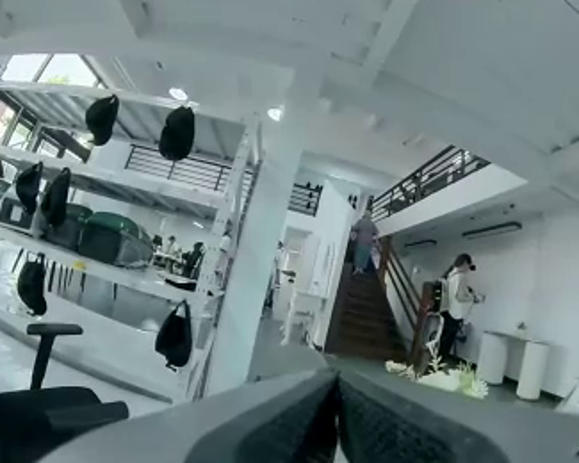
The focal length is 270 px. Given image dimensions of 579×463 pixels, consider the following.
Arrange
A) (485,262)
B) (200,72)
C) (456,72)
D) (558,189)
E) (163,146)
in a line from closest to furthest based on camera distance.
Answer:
(163,146) < (456,72) < (558,189) < (485,262) < (200,72)

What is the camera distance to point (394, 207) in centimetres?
519.2

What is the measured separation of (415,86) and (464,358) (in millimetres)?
3903

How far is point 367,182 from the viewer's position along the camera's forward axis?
19.277 ft

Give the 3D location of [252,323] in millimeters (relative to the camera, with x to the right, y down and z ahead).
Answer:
(-224, 530, 1519)

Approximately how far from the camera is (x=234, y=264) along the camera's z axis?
157.9cm

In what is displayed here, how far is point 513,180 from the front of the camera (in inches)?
87.97

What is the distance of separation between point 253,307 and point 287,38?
1.928m

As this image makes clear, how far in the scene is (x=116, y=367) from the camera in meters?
1.021

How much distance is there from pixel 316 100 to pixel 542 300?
349.5 centimetres

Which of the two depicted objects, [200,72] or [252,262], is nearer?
[252,262]

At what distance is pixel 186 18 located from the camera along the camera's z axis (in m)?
1.790

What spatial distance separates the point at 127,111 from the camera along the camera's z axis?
137.1 cm

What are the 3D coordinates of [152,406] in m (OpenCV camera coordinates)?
(-0.911, 1.108, 1.479)

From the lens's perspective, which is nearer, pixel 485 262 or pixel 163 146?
pixel 163 146

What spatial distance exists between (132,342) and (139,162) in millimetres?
6250

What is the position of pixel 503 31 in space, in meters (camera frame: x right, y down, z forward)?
(1.235, -1.239, 1.084)

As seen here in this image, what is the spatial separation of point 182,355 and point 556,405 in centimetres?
341.1

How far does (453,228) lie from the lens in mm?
4035

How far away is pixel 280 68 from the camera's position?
192.5cm

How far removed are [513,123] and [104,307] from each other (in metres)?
4.811

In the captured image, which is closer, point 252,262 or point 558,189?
point 252,262

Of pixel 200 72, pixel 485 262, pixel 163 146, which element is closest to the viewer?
pixel 163 146
